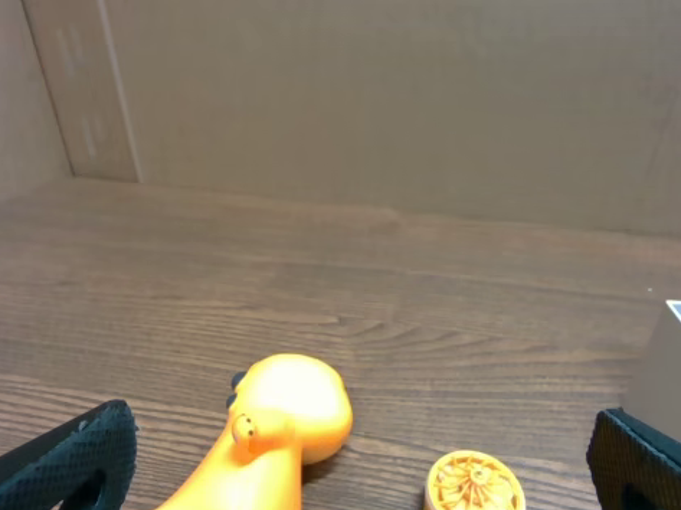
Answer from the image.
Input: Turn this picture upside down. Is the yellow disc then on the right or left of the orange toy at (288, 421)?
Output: left
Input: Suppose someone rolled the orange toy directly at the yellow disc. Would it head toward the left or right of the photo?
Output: right
